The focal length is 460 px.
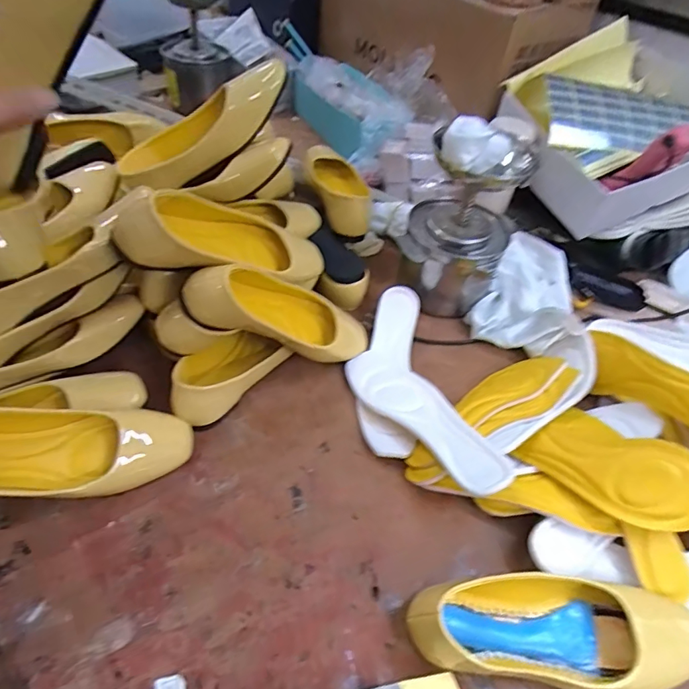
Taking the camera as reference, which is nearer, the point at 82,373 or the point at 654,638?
the point at 654,638

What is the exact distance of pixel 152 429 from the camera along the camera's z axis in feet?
1.58

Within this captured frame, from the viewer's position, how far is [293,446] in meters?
0.52

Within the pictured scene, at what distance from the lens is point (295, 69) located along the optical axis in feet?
3.32

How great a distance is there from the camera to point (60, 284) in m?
0.46

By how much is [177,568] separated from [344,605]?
0.15m

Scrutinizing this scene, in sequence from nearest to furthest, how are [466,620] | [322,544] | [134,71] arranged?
[466,620]
[322,544]
[134,71]

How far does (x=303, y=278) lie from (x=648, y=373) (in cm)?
40.1

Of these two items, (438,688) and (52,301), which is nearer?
(438,688)

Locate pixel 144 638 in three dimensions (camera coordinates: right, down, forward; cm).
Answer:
(-16.5, 24.3, 38.3)

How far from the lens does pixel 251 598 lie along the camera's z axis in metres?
0.41

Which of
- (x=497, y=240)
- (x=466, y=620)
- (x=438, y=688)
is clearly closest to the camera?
(x=438, y=688)

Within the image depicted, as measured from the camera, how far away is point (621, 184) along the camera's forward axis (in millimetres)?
658

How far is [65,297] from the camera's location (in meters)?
0.48

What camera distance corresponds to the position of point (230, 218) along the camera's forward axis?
0.53 metres

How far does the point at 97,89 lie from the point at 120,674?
3.595 feet

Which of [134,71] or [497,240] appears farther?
[134,71]

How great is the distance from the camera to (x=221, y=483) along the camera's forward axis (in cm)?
48.0

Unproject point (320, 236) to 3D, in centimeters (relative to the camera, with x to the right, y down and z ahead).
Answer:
(-3.3, -15.3, 65.8)

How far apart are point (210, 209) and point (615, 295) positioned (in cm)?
60.7

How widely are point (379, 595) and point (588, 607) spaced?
0.618ft

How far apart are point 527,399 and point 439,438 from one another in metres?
0.12

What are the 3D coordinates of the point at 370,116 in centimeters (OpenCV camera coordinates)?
(4.7, -41.1, 83.2)
